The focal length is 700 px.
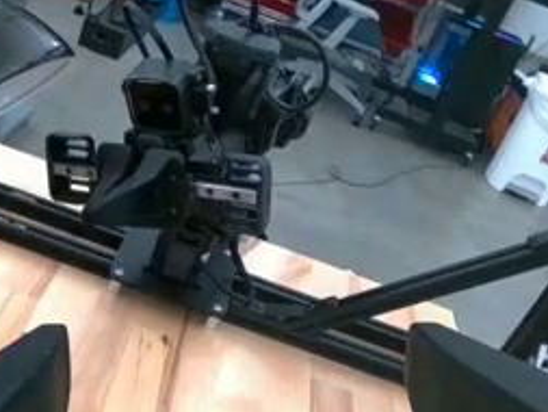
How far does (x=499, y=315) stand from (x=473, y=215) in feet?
3.63

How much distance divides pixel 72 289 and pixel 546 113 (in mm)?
3457

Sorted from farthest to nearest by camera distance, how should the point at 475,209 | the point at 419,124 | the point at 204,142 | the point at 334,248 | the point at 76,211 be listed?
the point at 419,124 > the point at 475,209 > the point at 334,248 > the point at 76,211 > the point at 204,142

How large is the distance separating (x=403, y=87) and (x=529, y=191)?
91.8 cm

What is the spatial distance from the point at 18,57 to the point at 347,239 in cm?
252.8

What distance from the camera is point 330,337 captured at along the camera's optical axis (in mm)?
763

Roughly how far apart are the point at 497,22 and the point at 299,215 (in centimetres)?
171.6

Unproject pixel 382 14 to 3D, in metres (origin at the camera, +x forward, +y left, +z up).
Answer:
(4.411, -0.633, 1.154)

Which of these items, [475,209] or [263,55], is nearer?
[263,55]

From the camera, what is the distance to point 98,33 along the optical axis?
6.483ft

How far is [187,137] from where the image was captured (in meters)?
0.53

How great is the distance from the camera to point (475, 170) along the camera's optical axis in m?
4.25

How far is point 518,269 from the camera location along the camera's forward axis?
69.5cm

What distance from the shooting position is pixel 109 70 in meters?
3.37

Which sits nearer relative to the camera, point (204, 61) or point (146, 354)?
point (204, 61)

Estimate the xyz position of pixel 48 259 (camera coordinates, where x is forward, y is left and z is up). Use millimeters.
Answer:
(706, 235, -55)

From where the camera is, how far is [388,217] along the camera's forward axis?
324.5 cm

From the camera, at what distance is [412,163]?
3924mm

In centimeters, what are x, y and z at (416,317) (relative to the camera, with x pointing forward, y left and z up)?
(87.8, -17.0, -13.7)

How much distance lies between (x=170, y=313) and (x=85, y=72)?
9.001ft

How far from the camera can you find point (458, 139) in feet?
13.70

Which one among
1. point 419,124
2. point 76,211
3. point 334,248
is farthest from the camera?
point 419,124

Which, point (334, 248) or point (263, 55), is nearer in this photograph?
point (263, 55)
